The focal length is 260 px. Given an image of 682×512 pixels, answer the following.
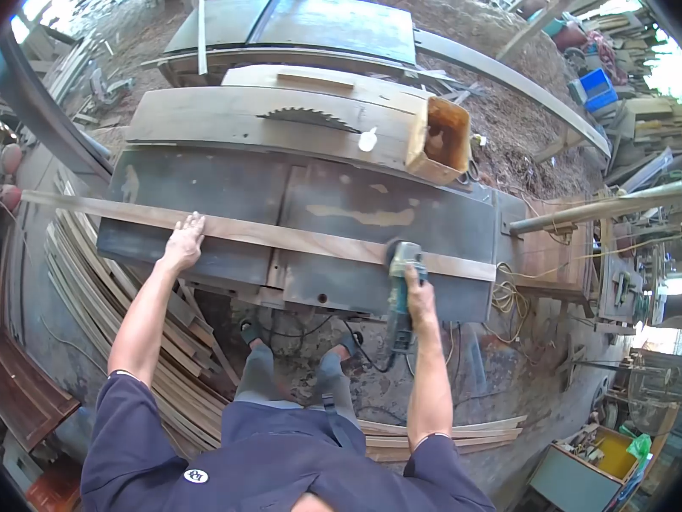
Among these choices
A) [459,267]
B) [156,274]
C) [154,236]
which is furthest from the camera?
[459,267]

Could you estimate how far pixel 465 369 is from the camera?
1477mm

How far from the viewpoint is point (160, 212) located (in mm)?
564

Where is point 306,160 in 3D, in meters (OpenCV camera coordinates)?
(-0.088, -0.243, 0.639)

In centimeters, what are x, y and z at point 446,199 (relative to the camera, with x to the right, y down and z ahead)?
(29.9, -16.0, 68.7)

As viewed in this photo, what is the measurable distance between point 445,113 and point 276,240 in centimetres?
54.5

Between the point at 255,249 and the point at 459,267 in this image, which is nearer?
the point at 255,249

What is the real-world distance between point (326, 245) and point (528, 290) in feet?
5.601

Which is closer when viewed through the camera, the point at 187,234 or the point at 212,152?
the point at 187,234

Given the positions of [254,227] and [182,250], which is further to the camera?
[254,227]

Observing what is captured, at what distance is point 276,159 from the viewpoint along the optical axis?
2.049 feet

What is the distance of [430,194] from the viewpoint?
0.684 m

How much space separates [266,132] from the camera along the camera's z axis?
599mm

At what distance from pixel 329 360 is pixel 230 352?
0.561 m

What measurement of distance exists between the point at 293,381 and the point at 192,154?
123.5cm

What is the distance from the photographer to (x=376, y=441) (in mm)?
1342

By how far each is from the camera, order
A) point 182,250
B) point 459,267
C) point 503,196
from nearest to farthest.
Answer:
point 182,250, point 459,267, point 503,196

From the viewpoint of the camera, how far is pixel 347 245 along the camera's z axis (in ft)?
2.072

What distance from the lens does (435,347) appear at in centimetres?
46.8

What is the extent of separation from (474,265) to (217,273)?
692 mm

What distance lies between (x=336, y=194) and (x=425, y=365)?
450 millimetres

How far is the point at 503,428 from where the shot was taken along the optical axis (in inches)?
58.70

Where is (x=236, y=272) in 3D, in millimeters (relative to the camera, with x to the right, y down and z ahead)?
(-255, 41, 604)
